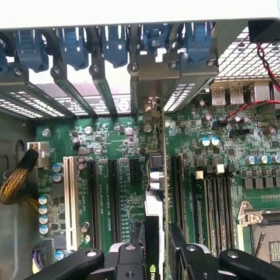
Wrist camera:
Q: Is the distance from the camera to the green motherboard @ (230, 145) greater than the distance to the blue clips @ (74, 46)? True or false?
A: True
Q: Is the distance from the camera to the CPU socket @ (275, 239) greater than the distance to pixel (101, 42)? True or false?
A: True
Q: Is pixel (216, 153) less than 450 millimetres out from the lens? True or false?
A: True
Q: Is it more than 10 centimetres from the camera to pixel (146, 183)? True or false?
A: True
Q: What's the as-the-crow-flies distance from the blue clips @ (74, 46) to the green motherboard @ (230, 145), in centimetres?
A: That's roughly 18.1 centimetres.
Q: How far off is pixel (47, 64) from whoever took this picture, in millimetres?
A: It's about 117 millimetres away.
